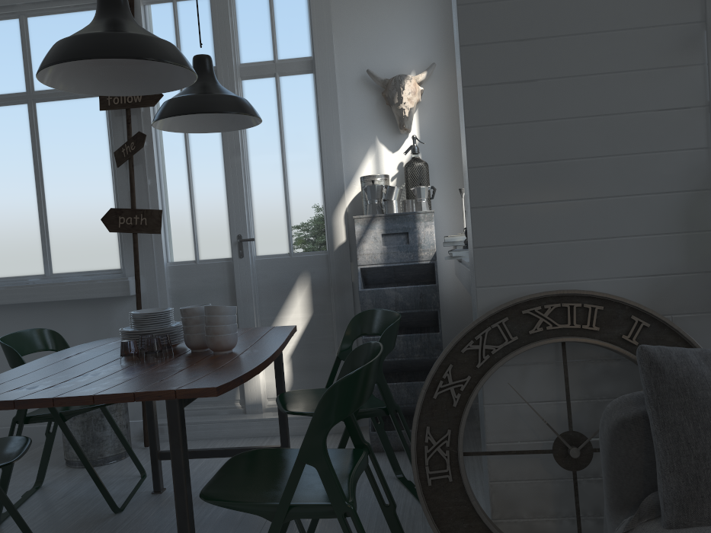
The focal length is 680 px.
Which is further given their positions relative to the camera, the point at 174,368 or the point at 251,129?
the point at 251,129

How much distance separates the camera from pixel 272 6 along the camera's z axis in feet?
16.2

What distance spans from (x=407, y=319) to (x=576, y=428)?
1937 millimetres

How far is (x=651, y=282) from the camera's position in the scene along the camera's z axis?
245 cm

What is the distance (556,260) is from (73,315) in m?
3.96

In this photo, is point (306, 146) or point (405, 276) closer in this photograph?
point (405, 276)

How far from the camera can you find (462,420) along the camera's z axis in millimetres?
2413

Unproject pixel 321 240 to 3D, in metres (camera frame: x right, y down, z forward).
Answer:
(-0.25, -0.19, 5.00)

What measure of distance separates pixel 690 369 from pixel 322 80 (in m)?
3.58

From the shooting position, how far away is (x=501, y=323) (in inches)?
96.5

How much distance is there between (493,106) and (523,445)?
4.15 ft

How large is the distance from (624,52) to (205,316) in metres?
1.97

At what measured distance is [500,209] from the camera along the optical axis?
8.18 ft

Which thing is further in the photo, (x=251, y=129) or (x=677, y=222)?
(x=251, y=129)

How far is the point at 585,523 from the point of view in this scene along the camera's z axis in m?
2.51

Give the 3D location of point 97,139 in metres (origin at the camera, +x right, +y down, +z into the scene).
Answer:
(-1.95, -0.96, 5.14)

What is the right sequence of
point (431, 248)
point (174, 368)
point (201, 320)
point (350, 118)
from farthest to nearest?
point (350, 118) → point (431, 248) → point (201, 320) → point (174, 368)

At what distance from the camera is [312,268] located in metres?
5.00

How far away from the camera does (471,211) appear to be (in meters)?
2.50

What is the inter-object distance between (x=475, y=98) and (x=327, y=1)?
275 centimetres

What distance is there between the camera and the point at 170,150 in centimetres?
509

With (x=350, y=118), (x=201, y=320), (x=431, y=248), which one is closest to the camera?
(x=201, y=320)

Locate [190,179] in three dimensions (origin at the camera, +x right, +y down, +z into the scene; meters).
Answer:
(-1.23, -0.65, 5.07)
